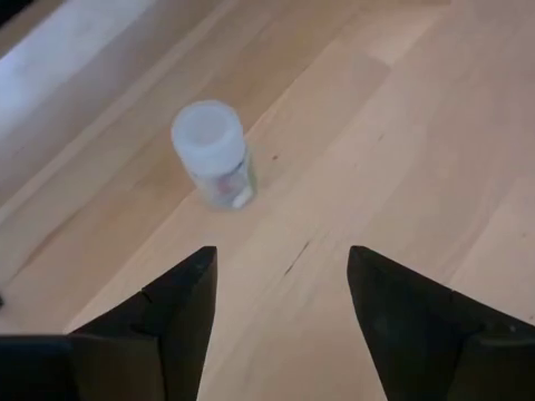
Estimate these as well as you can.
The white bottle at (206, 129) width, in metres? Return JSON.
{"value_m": 0.031}
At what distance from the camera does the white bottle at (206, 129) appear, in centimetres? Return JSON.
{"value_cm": 16.6}
